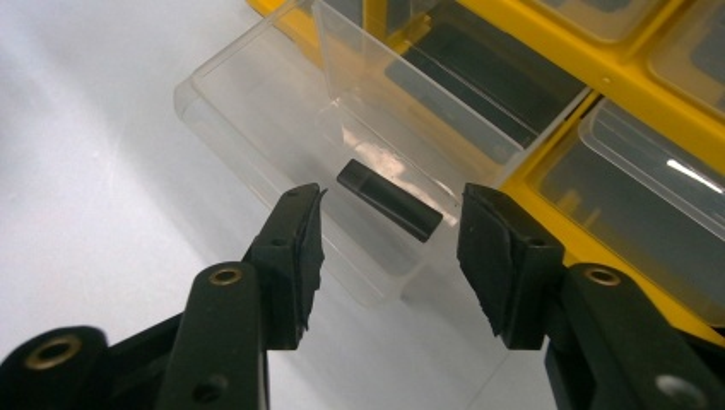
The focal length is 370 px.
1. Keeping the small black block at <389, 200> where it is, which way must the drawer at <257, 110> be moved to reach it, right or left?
right
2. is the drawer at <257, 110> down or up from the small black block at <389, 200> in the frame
up
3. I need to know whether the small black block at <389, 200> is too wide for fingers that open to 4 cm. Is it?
no
